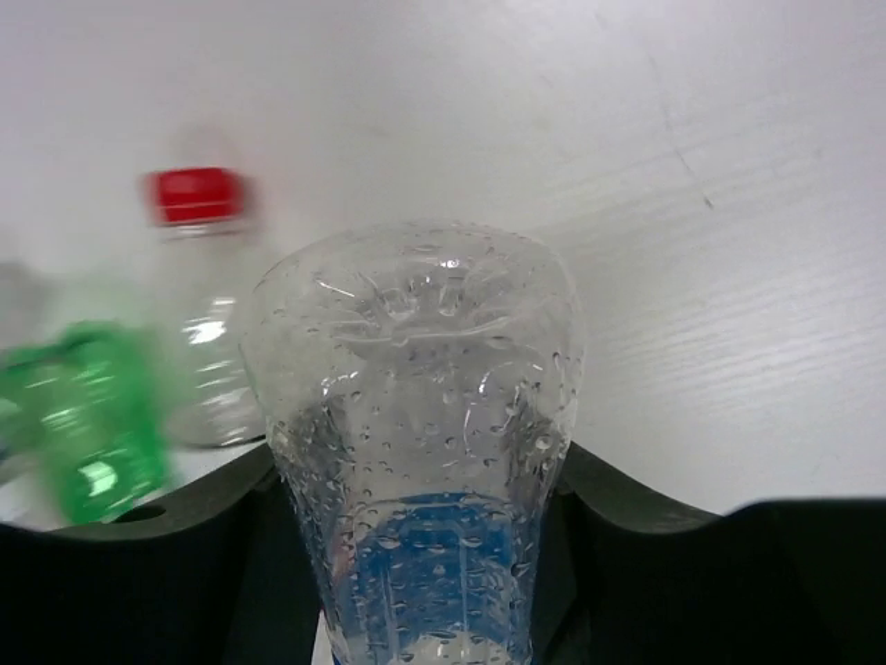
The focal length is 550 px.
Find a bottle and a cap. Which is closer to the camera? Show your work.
Bottle: at (213, 256), depth ≈ 24.1 cm
Cap: at (186, 194), depth ≈ 19.8 cm
Depths: 19.8 < 24.1
Closer: cap
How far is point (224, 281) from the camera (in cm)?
24.4
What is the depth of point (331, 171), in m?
0.217
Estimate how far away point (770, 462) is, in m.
0.224
